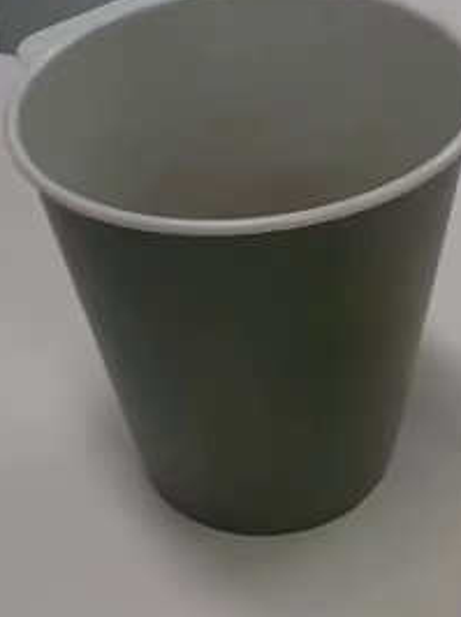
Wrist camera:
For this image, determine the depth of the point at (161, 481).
0.511 metres
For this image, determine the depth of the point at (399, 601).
0.462 metres
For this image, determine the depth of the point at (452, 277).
0.652 metres
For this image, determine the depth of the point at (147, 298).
0.378 metres
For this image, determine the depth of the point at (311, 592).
0.469 metres
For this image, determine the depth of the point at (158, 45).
0.489 metres
